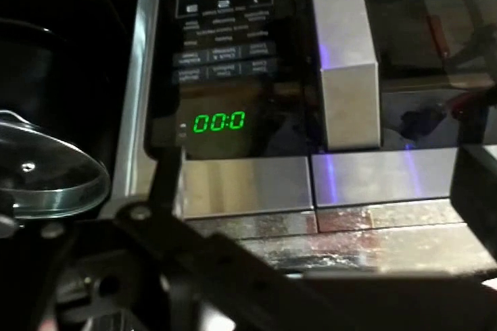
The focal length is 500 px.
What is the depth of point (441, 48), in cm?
25.4
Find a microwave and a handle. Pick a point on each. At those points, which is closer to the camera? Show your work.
Microwave: pixel (391, 17), depth: about 27.0 cm
Handle: pixel (347, 46), depth: about 21.7 cm
Depths: 21.7 < 27.0
Answer: handle
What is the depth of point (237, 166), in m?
0.239
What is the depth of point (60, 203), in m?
0.534
